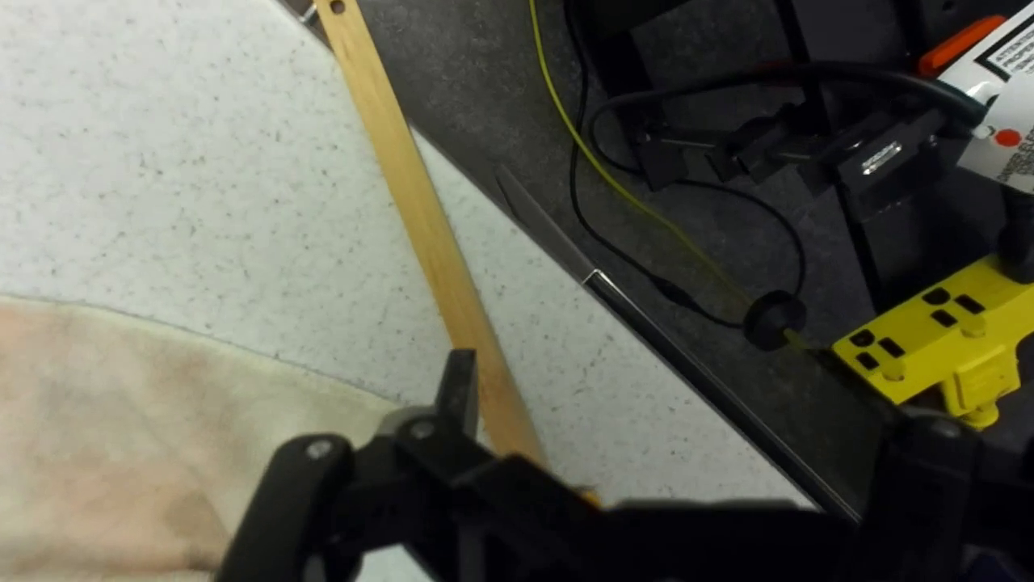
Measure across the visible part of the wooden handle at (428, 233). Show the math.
True size ≈ 1.5 cm
Endpoints: (410, 241), (449, 225)
Size in pixels = √((449 - 410)² + (241 - 225)²) = 42 px
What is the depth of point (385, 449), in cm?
11.6
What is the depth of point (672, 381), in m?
0.24
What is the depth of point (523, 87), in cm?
96.1
